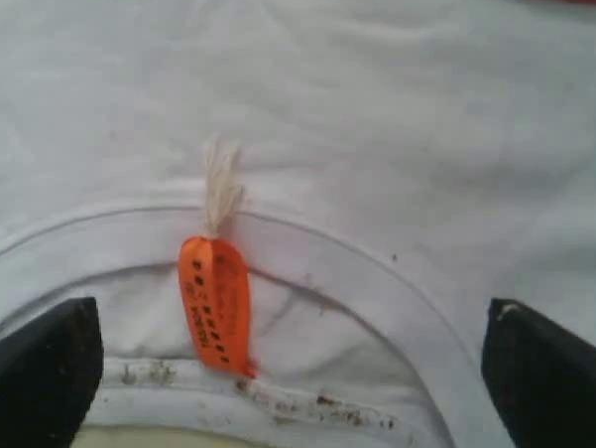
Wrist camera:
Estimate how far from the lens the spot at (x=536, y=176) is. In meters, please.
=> Its depth is about 0.147m.
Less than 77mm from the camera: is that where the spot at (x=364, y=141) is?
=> nope
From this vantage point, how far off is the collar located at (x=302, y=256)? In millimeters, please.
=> It's roughly 152mm from the lens.
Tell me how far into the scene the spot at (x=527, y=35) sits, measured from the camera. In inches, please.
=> That's 5.4in.
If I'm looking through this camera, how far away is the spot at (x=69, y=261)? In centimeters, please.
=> About 15.5cm from the camera.
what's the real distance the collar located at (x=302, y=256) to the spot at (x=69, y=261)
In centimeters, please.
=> They're about 7.4cm apart.
